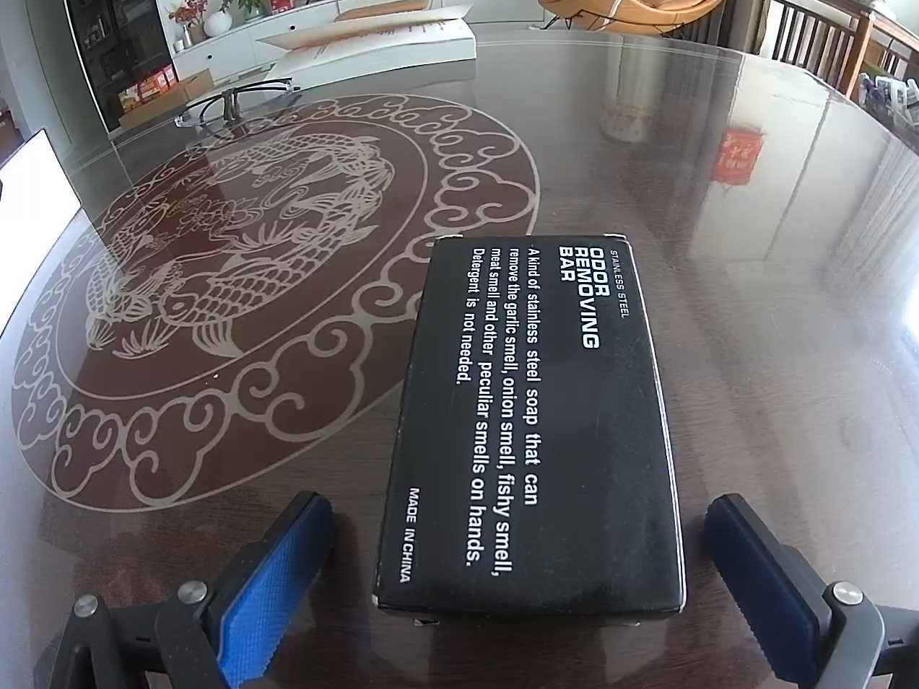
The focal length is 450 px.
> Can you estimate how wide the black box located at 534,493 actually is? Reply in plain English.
The real-world width of the black box located at 534,493 is close to 5.6 cm.
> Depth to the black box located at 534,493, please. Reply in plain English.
The camera sees the black box located at 534,493 at a depth of 8.1 cm.
